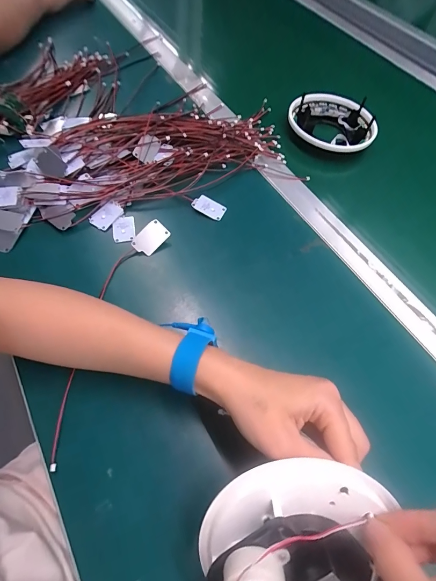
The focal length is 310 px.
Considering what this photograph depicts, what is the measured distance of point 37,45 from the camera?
52.3 centimetres

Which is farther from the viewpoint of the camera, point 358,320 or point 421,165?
point 421,165

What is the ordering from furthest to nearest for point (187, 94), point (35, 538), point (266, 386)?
point (187, 94)
point (35, 538)
point (266, 386)

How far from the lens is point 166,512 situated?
23.5cm

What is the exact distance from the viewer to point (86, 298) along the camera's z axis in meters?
0.25

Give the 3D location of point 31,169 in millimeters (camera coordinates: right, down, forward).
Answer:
(-221, -144, 369)

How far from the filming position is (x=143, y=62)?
55.3 cm

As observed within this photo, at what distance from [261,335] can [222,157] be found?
24.3 centimetres

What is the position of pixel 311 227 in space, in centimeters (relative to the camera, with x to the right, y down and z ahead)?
(11.6, -7.8, 38.5)

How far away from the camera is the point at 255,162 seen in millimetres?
430

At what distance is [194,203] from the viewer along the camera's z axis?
37.8 centimetres

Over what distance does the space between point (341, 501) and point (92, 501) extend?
7.04 inches

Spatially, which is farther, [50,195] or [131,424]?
[50,195]

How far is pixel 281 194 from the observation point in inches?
16.27

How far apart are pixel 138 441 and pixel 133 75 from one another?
564 millimetres

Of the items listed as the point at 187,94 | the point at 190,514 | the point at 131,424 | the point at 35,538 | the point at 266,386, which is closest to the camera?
the point at 266,386

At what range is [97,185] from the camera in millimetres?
370

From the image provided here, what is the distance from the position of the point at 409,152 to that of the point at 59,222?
3.742ft

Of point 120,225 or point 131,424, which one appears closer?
point 131,424

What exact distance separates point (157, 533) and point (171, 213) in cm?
31.4

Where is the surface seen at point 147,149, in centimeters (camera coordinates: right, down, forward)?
(-9.1, -18.2, 40.1)

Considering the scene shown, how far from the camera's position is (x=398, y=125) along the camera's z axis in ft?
3.42

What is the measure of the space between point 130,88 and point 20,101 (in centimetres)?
16.3
